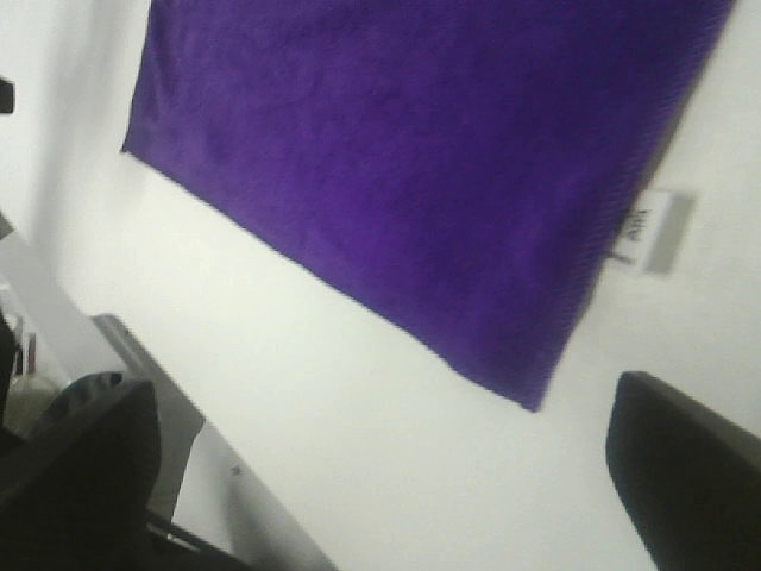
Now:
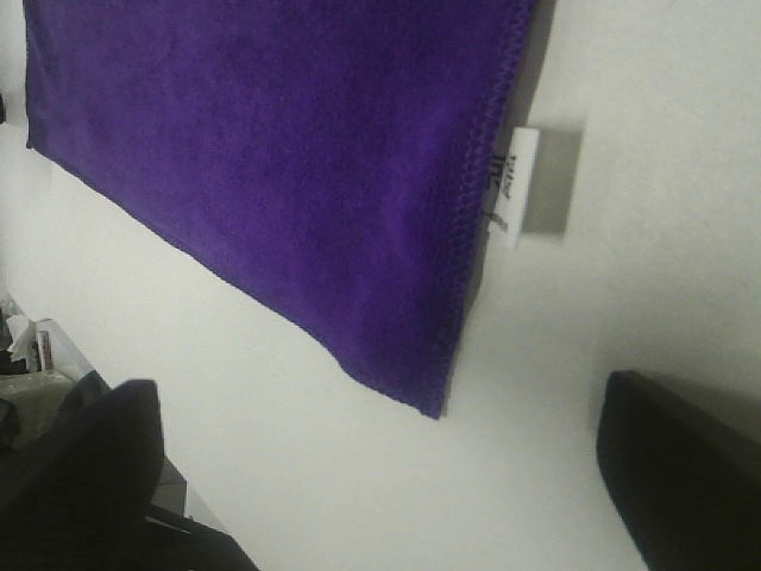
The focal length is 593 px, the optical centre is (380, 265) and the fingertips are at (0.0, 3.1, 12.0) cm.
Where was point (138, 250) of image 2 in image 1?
[238, 256]
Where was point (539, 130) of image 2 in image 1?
[669, 193]
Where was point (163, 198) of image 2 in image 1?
[278, 213]
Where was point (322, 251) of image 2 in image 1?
[442, 270]
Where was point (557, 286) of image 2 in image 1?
[661, 310]
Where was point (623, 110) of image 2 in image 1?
[732, 188]
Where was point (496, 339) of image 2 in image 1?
[601, 350]
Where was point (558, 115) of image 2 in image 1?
[679, 186]
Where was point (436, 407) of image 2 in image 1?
[536, 403]
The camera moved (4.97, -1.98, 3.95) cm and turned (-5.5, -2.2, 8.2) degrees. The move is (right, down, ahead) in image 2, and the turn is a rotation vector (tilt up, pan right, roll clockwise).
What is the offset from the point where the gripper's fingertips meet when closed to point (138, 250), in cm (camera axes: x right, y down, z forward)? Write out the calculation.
In image 1: (238, 256)
Lens distortion: small
Without the rotation = (238, 256) rotated by (5.5, 2.2, -8.2) degrees = (257, 218)
Parallax in x = 257 - 138 = 119 px
Pixels from centre = 257 - 380 = -123 px
Depth = (focal length * move right - pixels from centre * move ahead) / parallax = (593 * 4.97 - (-123) * 3.95) / 119 = (2947.21 - (-485.85)) / 119 = 3433.06 / 119 = 28.8 cm
Right of the camera = (x - centre x) * depth / focal length = (138 - 380) * 28.8 / 593 = -11.8 cm
Down from the camera = (y - centre y) * depth / focal length = (250 - 265) * 28.8 / 593 = -0.7 cm
Offset = (right, down, depth) - fingertips = (-11.8, -0.7, 28.8) - (0.0, 3.1, 12.0) = (-11.8, -3.8, 16.8) cm
Is that point where the fingertips would close? no
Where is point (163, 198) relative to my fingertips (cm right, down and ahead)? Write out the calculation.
In image 1: (278, 213)
Lens distortion: small
Without the rotation = (278, 213) rotated by (5.5, 2.2, -8.2) degrees = (290, 169)
Parallax in x = 290 - 163 = 127 px
Pixels from centre = 290 - 380 = -90 px
Depth = (focal length * move right - pixels from centre * move ahead) / parallax = (593 * 4.97 - (-90) * 3.95) / 127 = (2947.21 - (-355.5)) / 127 = 3302.71 / 127 = 26.0 cm
Right of the camera = (x - centre x) * depth / focal length = (163 - 380) * 26.0 / 593 = -9.5 cm
Down from the camera = (y - centre y) * depth / focal length = (198 - 265) * 26.0 / 593 = -2.9 cm
Offset = (right, down, depth) - fingertips = (-9.5, -2.9, 26.0) - (0.0, 3.1, 12.0) = (-9.5, -6.0, 14.0) cm
Is that point where the fingertips would close? no
